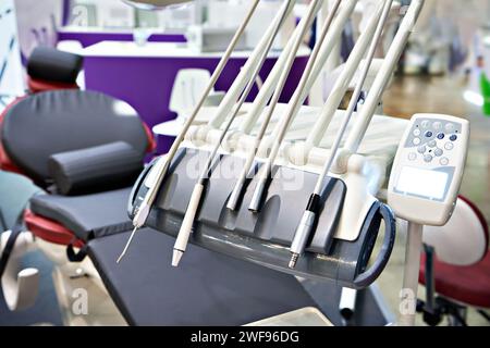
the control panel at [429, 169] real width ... 0.4 ft.
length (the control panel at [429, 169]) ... 0.7 ft.
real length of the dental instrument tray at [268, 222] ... 1.6 ft.
